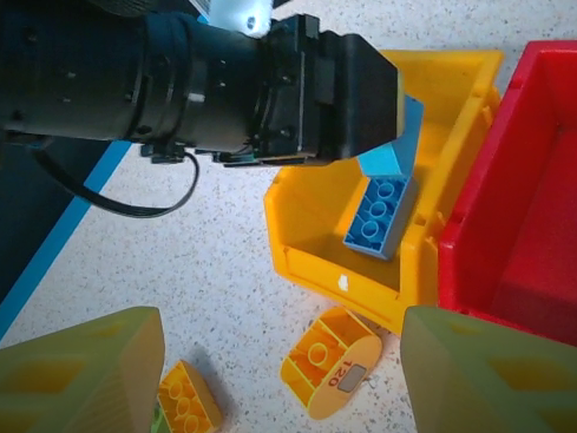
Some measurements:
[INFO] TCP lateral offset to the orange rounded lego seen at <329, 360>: right 3.1 cm
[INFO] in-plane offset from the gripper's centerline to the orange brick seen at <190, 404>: left 6.3 cm, then down 23.8 cm
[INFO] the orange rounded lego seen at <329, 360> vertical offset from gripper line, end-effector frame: down 15.9 cm
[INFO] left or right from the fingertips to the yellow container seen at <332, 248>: right
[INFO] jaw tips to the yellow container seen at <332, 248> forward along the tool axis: 22.7 cm
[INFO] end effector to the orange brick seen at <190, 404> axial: 15.3 cm
